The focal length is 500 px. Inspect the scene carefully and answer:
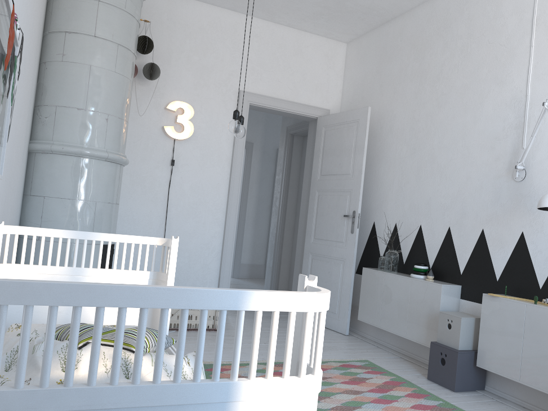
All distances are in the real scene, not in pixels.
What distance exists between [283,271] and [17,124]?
4.17 metres

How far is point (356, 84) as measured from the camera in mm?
5094

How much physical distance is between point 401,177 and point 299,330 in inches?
138

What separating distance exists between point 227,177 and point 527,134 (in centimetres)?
265

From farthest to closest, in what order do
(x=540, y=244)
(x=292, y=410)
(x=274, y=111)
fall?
(x=274, y=111)
(x=540, y=244)
(x=292, y=410)

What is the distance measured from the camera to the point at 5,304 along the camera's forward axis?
667 millimetres

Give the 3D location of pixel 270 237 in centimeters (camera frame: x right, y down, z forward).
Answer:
(-4, 42, 663)

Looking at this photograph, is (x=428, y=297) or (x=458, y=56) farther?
(x=458, y=56)

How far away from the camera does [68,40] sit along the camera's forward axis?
12.0 feet

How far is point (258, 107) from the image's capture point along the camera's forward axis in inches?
196

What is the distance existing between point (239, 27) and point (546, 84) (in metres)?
2.87

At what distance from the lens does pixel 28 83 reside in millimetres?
2913

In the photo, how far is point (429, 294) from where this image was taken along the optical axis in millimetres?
3549

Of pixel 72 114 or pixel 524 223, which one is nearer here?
pixel 524 223

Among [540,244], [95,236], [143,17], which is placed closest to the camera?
[95,236]

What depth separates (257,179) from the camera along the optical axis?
813 centimetres

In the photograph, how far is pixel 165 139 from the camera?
4.58 meters

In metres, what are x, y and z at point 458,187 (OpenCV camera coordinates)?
(1.35, -0.13, 3.64)

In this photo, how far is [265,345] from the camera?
3.78 meters

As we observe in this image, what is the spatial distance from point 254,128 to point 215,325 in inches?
180

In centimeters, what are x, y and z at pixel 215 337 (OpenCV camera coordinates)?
(-45, 102, 386)

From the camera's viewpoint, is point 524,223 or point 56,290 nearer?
point 56,290

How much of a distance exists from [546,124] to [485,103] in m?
0.54
